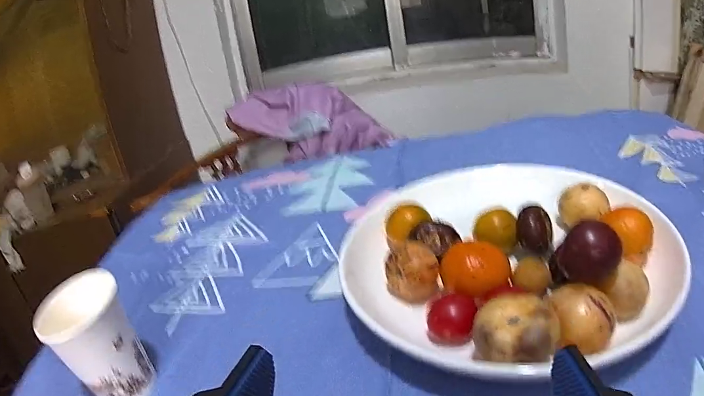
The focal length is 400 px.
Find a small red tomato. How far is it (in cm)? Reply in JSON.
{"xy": [452, 315], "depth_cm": 23.0}
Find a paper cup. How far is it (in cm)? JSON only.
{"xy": [84, 336], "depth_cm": 18.1}
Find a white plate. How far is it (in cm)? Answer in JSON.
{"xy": [456, 197], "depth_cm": 37.8}
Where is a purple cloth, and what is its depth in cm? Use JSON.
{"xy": [321, 122], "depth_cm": 100.6}
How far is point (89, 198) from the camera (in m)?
0.858
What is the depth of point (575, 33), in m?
1.208
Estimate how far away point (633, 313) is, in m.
0.221
